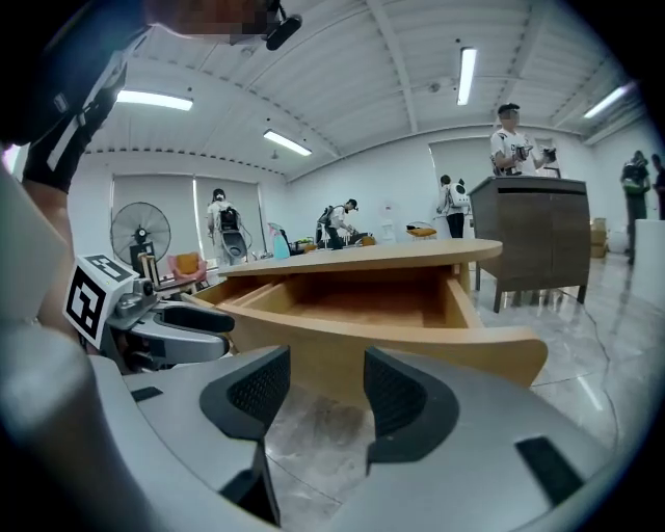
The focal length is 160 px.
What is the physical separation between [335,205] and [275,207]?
166.1 centimetres

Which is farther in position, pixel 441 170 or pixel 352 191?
pixel 352 191

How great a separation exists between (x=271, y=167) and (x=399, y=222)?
3.571m

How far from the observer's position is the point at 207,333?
13.2 cm

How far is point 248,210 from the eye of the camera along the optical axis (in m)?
3.593

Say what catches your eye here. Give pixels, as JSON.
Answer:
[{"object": "fan", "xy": [140, 233]}, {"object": "dark cabinet", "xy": [530, 233]}]

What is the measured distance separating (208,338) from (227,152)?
4.028 metres

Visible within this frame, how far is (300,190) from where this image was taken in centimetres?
425.2

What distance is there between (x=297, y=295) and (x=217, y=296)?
0.367 metres

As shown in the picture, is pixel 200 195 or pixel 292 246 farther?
pixel 292 246

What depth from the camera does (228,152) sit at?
97.74 inches

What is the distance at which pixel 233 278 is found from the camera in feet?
1.900

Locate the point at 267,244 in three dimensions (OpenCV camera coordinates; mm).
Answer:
(-1665, -733, 4023)

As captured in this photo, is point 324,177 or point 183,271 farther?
point 324,177

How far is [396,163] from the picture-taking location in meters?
2.911

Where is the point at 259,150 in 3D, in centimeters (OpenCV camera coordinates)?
(-152.8, -265.4, 274.5)

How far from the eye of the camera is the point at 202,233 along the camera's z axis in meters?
2.696

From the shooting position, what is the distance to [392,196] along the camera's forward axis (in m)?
3.141
